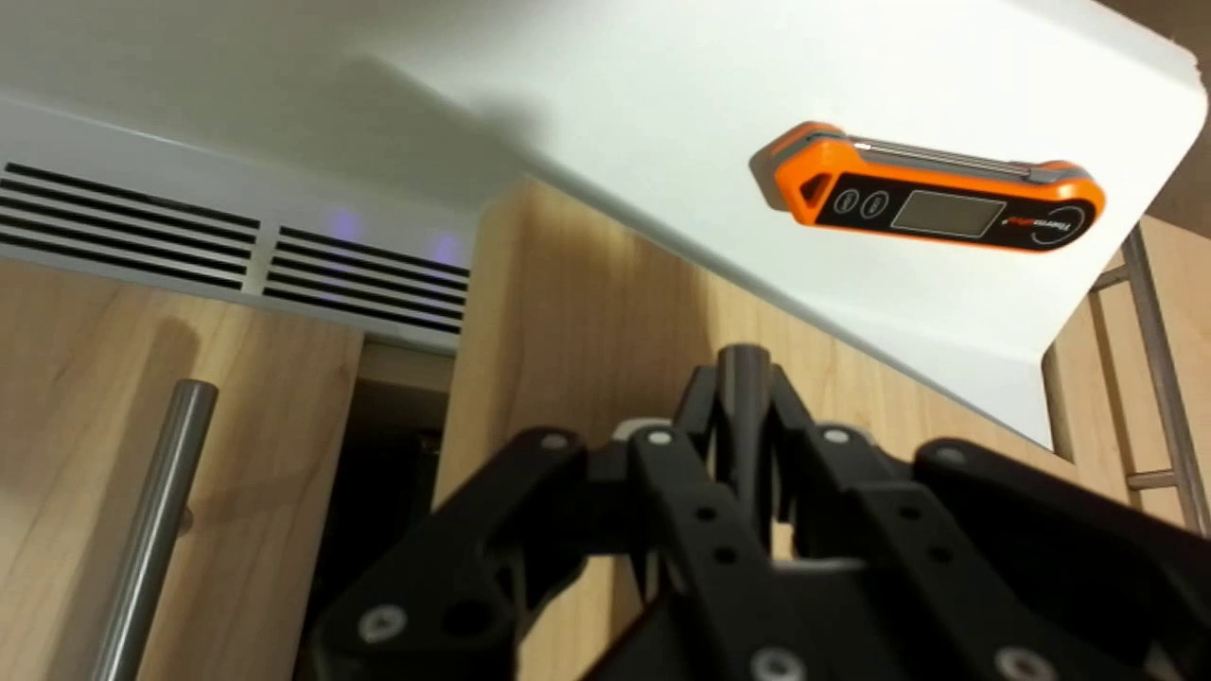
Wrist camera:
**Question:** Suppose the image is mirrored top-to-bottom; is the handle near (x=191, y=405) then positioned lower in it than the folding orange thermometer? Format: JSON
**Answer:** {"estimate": "no"}

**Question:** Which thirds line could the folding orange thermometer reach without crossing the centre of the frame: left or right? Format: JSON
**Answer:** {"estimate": "right"}

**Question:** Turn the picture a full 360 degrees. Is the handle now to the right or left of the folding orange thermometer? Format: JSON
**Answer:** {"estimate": "left"}

